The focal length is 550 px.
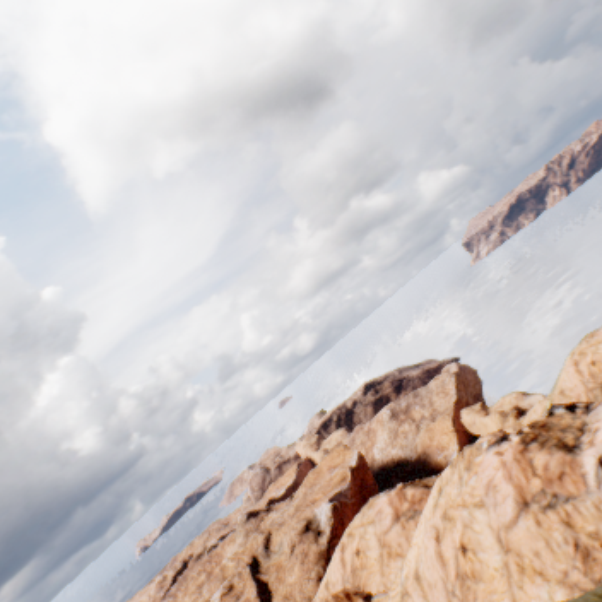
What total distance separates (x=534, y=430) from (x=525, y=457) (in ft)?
6.36

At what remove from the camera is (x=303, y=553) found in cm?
5470

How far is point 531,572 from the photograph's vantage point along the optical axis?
944 inches

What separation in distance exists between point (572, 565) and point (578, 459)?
4.21m

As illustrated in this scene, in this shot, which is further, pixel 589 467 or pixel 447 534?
pixel 447 534

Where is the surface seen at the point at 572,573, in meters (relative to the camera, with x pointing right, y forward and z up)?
(10.71, 22.72, -10.63)

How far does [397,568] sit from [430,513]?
9.69 m

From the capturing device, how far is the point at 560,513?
24059mm

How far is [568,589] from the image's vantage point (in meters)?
22.4

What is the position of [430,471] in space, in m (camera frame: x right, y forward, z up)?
(16.96, 74.12, -21.92)

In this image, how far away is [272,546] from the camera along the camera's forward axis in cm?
6332

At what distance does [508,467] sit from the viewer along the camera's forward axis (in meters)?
26.2

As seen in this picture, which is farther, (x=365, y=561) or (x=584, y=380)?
(x=584, y=380)

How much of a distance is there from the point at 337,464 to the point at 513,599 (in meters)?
49.8

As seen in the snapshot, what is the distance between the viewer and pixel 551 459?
25244 millimetres

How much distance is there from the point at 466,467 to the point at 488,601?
5931mm

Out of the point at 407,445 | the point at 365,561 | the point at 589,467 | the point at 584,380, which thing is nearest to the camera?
the point at 589,467

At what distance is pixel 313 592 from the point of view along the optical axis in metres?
51.1

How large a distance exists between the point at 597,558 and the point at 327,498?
40263 mm

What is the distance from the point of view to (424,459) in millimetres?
76160

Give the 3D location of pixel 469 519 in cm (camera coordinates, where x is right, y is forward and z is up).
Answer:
(791, 2672, -1007)

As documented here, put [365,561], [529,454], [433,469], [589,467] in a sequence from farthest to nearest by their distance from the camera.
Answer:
[433,469]
[365,561]
[529,454]
[589,467]
